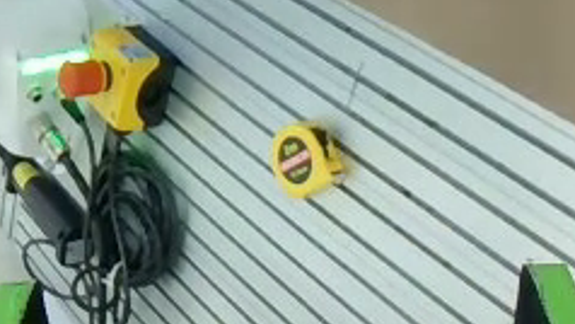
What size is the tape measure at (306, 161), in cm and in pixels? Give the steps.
True span: about 5.7 cm
Endpoints: (289, 126), (320, 189)
Span in pixels = sqrt((320 - 289)^2 + (189 - 126)^2) = 70 px
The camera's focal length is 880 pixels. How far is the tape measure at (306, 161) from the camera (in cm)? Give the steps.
Depth = focal length * true span / span in pixels = 880 * 5.7 / 70 = 71.7 cm
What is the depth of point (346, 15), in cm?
68.5
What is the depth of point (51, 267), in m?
1.02
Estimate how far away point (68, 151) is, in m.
0.92
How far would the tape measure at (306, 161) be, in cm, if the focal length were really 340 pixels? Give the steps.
Depth = focal length * true span / span in pixels = 340 * 5.7 / 70 = 27.7 cm
